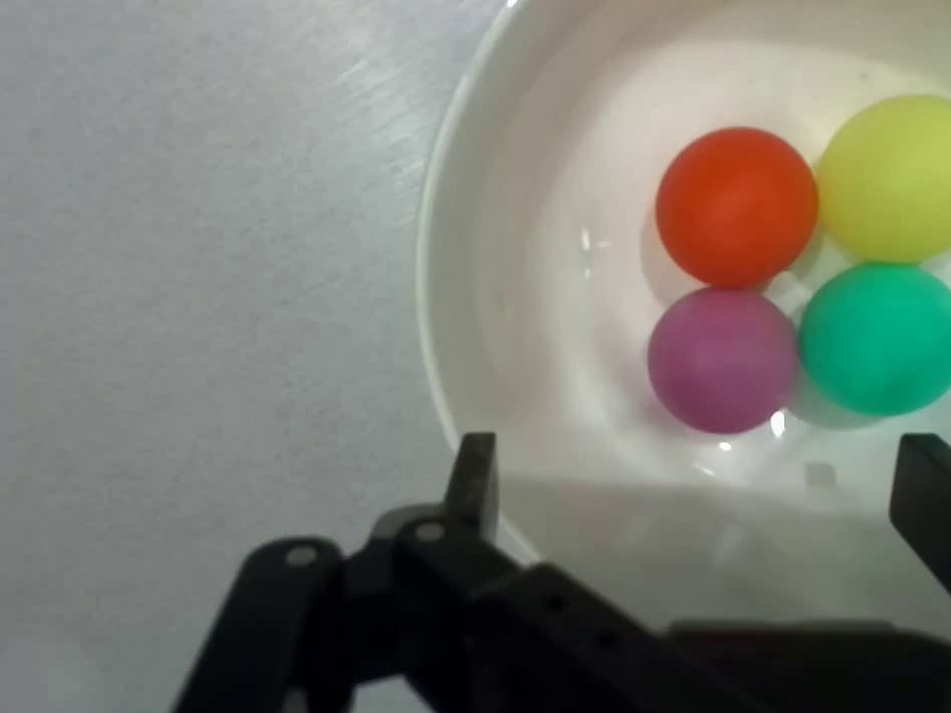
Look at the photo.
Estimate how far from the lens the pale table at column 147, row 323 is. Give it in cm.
25.6 cm

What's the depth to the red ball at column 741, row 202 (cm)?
17.2 cm

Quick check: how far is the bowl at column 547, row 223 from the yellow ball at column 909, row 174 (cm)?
8.6 cm

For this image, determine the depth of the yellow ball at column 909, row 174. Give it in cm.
17.0 cm

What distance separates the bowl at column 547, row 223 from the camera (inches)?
7.4 in

